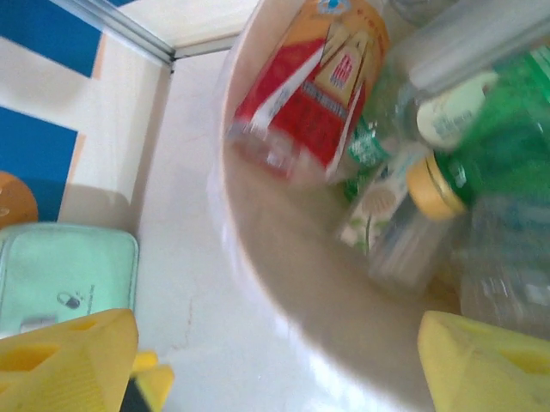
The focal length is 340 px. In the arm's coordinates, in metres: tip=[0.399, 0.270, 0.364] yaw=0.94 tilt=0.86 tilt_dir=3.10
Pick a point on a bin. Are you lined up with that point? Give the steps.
Bin: pixel (354, 334)
Going straight down, the gripper lands at: (385, 304)
Error right in the image ≈ -0.007 m
Error up in the image ≈ -0.013 m
Image right, in the arm's axes = (cos(yaw), sin(yaw)) = (cos(0.94), sin(0.94)) = (0.590, 0.808)
Image up, in the arm's axes = (-sin(yaw), cos(yaw)) = (-0.808, 0.590)
Move = error right · image right + error up · image up = -0.007 · (0.590, 0.808) + (-0.013) · (-0.808, 0.590) = (0.006, -0.013) m
Target = tip + move = (0.399, 0.270) + (0.006, -0.013) = (0.405, 0.257) m
Length of the move = √(0.006² + (-0.013)²) = 0.014 m
Lined up (within 0.02 m)? 0.014 < 0.02, so yes
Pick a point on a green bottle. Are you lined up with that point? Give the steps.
Green bottle: pixel (501, 156)
Going straight down, the gripper lands at: (385, 304)
Error right in the image ≈ 0.060 m
Error up in the image ≈ 0.065 m
Image right, in the arm's axes = (cos(yaw), sin(yaw)) = (cos(0.94), sin(0.94)) = (0.590, 0.808)
Image up, in the arm's axes = (-sin(yaw), cos(yaw)) = (-0.808, 0.590)
Move = error right · image right + error up · image up = 0.060 · (0.590, 0.808) + 0.065 · (-0.808, 0.590) = (-0.017, 0.087) m
Target = tip + move = (0.399, 0.270) + (-0.017, 0.087) = (0.382, 0.357) m
Length of the move = √((-0.017)² + 0.087²) = 0.089 m
Lined up (within 0.02 m)? 0.089 ≥ 0.02, so no
